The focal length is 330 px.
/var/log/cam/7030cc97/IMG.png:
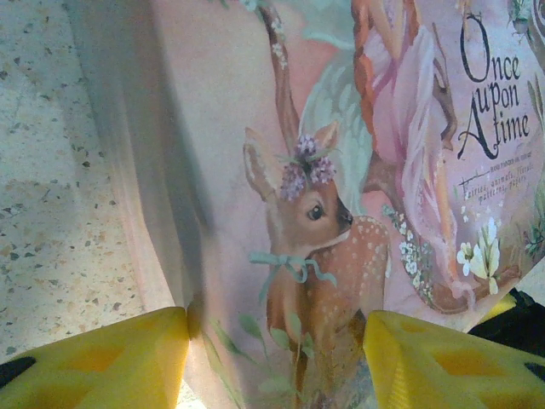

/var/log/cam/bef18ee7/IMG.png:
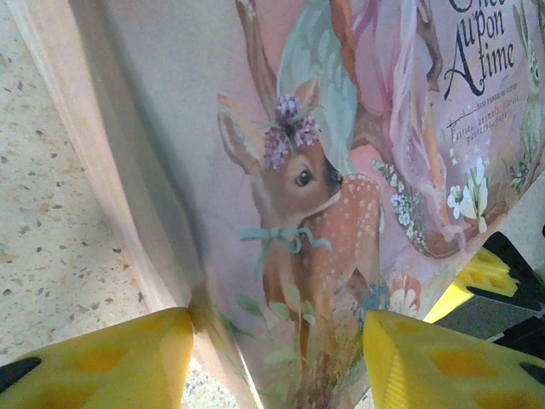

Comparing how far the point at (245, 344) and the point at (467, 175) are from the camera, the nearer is the point at (245, 344).
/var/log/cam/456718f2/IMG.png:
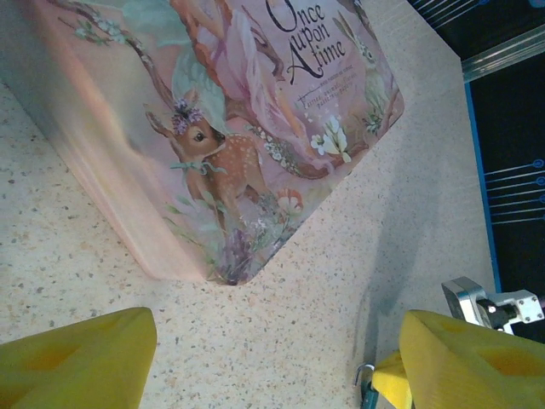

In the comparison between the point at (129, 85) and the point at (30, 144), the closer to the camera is the point at (129, 85).
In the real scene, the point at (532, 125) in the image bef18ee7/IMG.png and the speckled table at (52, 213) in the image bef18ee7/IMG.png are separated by 23 centimeters, point to point.
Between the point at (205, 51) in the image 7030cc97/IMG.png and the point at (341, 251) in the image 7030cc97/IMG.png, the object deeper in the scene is the point at (341, 251) in the image 7030cc97/IMG.png.
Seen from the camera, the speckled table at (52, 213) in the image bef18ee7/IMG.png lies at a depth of 12 centimeters.
